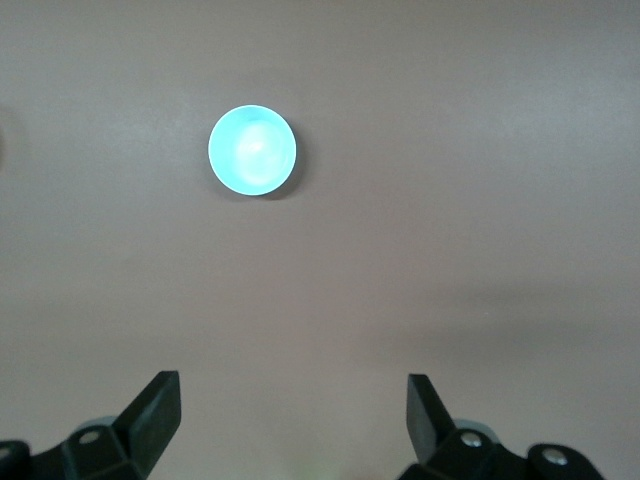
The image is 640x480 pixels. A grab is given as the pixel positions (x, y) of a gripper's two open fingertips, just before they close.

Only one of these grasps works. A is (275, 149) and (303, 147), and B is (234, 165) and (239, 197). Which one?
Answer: A

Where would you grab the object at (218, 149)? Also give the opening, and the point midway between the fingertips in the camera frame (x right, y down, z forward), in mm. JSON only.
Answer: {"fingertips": [[262, 137], [276, 106]], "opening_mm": 47, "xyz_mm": [-75, -168, 546]}

